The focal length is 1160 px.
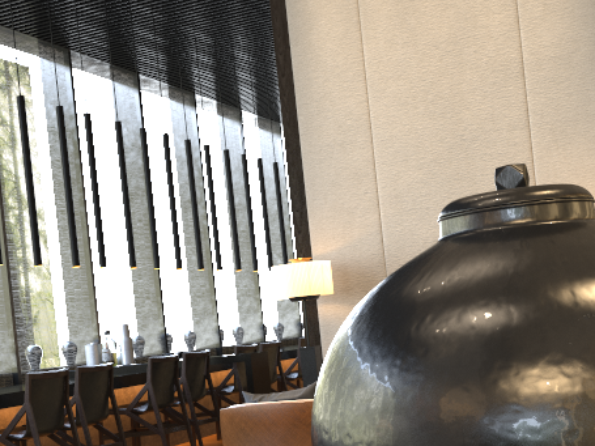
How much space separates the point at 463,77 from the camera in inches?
290

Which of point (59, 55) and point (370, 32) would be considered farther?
point (59, 55)

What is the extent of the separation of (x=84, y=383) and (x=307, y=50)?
259cm

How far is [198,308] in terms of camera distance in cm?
1432

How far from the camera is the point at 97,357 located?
9.65 m

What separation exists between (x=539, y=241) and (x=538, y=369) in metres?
0.11

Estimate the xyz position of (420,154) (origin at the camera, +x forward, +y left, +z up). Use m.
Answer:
(7.43, -0.75, 0.41)

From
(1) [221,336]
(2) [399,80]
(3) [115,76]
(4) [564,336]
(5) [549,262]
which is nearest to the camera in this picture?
(4) [564,336]

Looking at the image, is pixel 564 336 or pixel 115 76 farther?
pixel 115 76

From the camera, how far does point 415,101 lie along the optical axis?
7.46 metres

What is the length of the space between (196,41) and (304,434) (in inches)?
298

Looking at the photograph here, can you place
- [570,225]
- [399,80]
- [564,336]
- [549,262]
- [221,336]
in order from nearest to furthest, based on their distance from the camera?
1. [564,336]
2. [549,262]
3. [570,225]
4. [399,80]
5. [221,336]

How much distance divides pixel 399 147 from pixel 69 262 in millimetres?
5085

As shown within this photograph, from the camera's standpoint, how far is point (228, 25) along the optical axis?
1158 centimetres

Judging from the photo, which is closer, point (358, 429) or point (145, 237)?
point (358, 429)

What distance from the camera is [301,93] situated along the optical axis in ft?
25.3

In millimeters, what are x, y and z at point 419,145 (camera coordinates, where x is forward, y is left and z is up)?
(7432, -746, 470)

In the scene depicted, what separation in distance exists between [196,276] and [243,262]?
61.4 inches

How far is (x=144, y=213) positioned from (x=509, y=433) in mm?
12436

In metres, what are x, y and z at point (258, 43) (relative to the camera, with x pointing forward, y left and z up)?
(12.47, 0.43, 1.87)

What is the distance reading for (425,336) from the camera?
0.71m

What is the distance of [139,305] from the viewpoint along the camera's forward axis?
12932 millimetres

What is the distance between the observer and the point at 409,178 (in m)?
7.44
